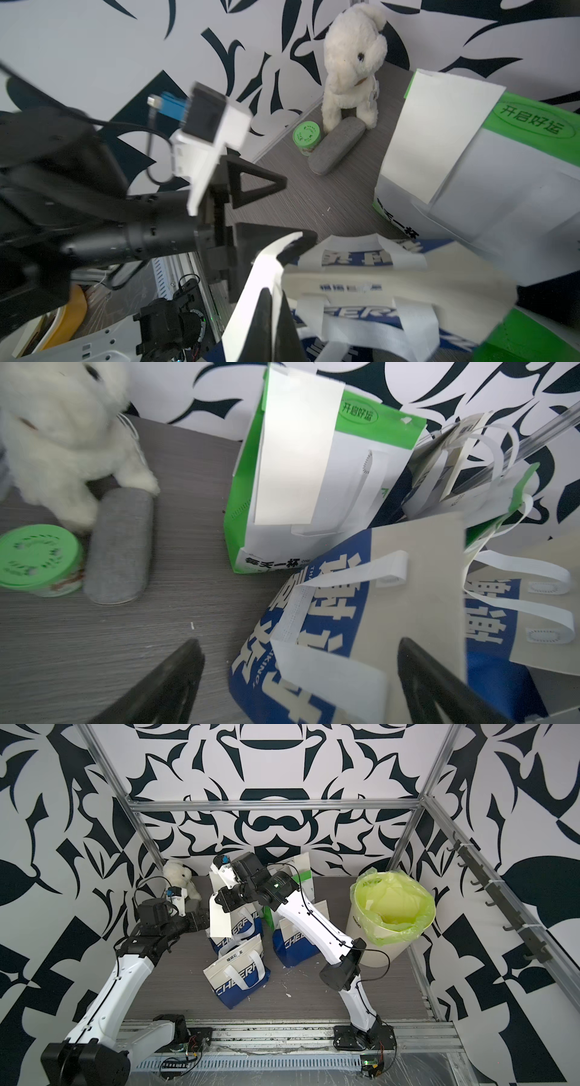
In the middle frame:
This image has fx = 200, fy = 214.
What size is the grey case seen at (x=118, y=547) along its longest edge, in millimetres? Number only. 152
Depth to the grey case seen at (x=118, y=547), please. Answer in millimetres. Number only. 248
